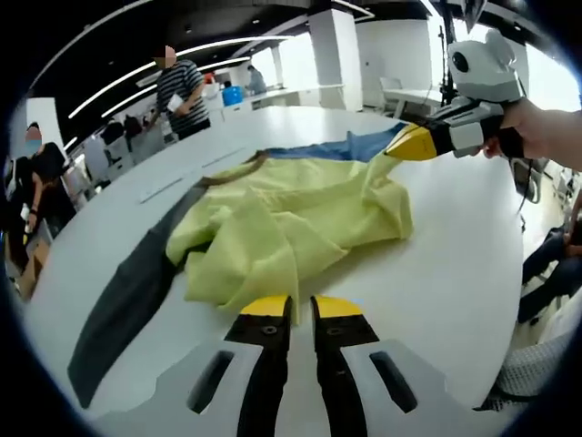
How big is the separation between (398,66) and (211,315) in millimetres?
4753

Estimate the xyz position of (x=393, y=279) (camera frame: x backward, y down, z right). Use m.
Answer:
(-0.141, 0.053, 0.078)

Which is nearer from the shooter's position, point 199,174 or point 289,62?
point 199,174

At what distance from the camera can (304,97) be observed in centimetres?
261.7

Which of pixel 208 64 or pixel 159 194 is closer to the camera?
pixel 159 194

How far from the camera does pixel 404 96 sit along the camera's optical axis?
1497 mm

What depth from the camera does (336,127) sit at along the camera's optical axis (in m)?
0.45

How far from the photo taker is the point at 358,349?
0.06 metres

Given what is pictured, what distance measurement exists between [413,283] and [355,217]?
0.08 meters

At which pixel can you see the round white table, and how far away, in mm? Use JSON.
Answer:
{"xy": [454, 273], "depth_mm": 129}

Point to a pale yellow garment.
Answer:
(300, 214)

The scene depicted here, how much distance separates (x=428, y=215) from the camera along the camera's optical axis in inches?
7.26

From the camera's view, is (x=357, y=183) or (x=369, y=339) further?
(x=357, y=183)

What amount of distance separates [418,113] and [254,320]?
8.750ft

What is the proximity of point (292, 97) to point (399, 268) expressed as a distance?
3127 millimetres

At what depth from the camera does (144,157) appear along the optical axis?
162.4 centimetres

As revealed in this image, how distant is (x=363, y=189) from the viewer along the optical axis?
6.75 inches

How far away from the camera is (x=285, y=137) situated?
0.44 metres

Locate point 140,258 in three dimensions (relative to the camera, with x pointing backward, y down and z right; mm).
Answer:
(-183, 54, -206)
